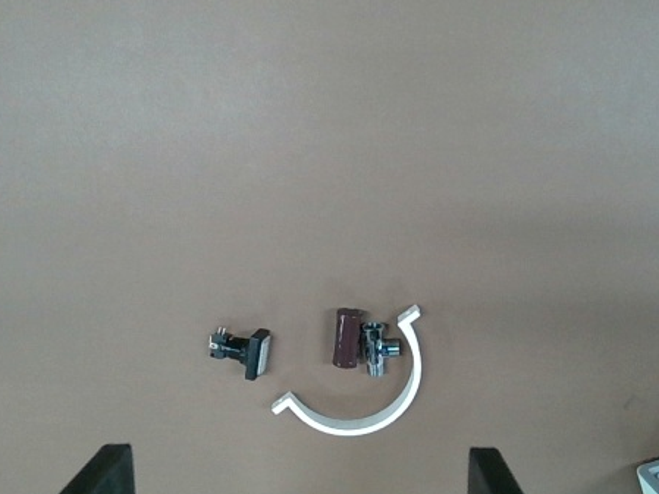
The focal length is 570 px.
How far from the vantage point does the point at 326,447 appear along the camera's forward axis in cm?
66.0

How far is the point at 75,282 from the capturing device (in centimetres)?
63.8

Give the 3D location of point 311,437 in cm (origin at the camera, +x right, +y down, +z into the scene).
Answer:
(-2.0, 22.3, 65.9)

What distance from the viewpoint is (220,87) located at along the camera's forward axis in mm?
595

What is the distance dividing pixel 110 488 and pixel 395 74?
52.3 centimetres

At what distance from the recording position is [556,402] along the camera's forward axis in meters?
0.638

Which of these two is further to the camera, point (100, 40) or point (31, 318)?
point (31, 318)

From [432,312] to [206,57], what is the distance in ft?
1.186

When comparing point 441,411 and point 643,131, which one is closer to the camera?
point 643,131

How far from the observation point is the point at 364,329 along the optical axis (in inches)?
24.45

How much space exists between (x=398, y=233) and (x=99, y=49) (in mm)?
366

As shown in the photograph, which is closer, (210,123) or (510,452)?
(210,123)

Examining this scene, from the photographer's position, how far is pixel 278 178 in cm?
60.9

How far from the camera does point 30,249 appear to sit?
2.080 feet

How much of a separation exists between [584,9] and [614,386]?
0.406 meters

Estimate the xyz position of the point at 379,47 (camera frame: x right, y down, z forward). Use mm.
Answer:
(51, -202, 582)

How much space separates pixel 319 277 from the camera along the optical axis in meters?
0.626

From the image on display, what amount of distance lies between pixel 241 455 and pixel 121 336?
0.198 meters

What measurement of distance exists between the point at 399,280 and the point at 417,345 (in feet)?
0.237

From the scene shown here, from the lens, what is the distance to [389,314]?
62.9 centimetres

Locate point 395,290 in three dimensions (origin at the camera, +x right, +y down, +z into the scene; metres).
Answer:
(0.073, 0.049, 0.625)
